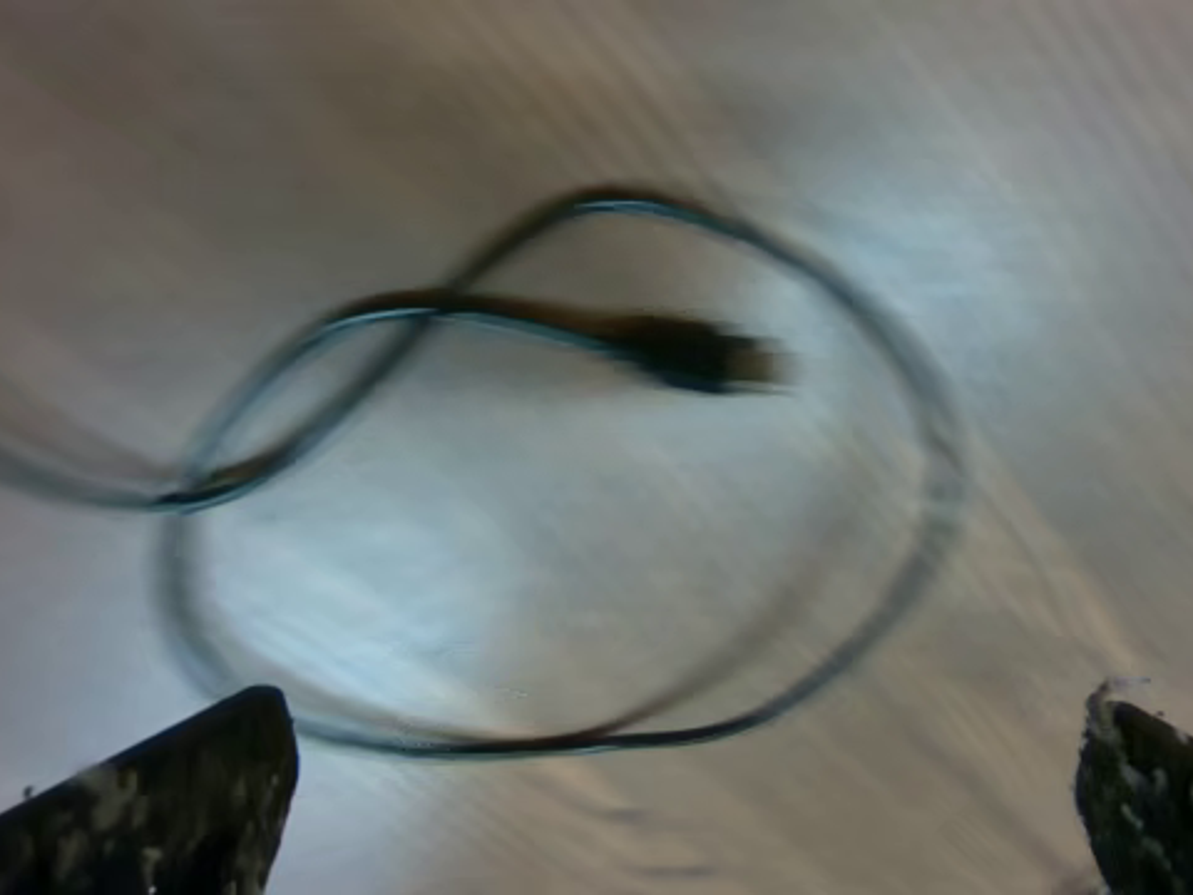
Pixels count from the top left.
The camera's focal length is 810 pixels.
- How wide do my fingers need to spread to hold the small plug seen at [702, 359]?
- 18 millimetres
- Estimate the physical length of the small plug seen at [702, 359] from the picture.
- 47 millimetres
